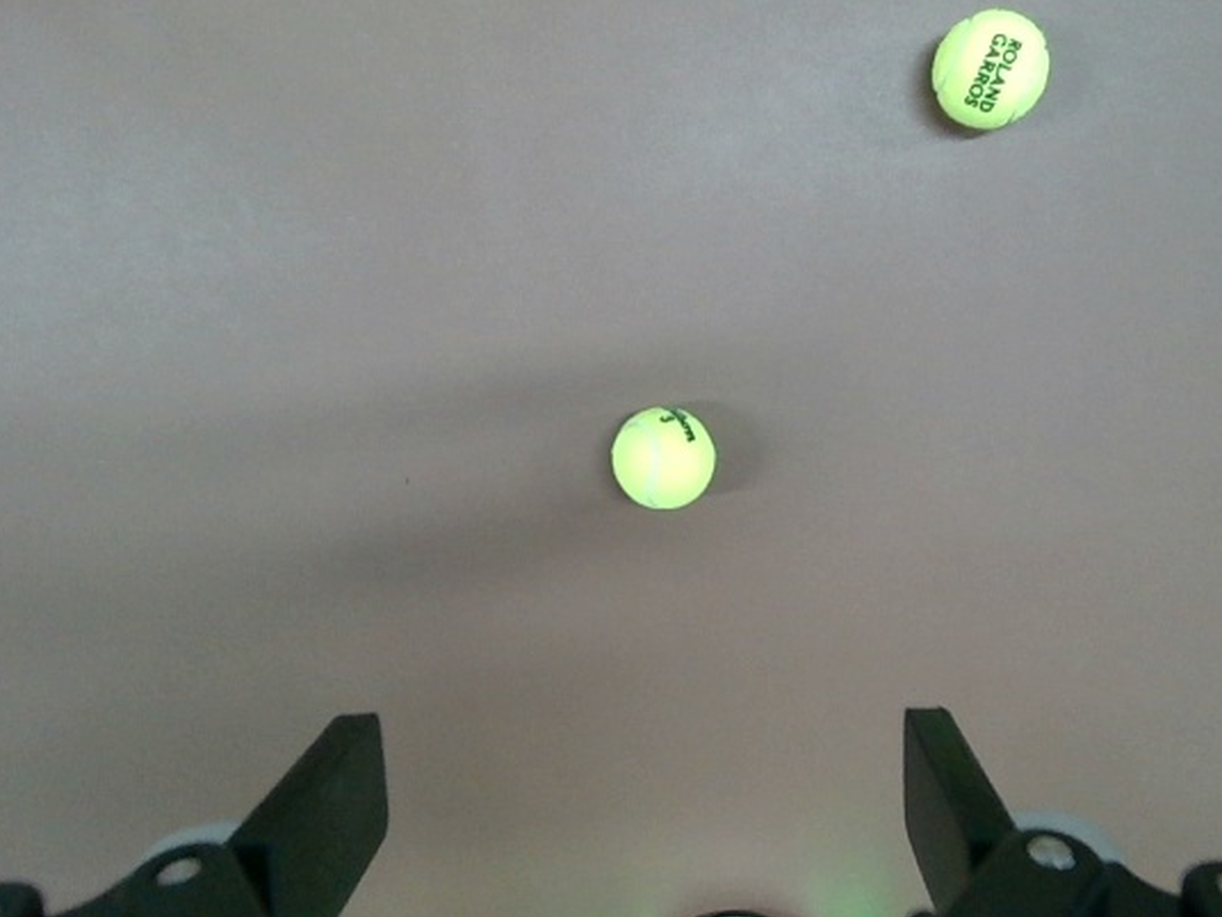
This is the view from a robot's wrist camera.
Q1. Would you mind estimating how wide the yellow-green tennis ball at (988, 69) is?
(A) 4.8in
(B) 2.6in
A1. B

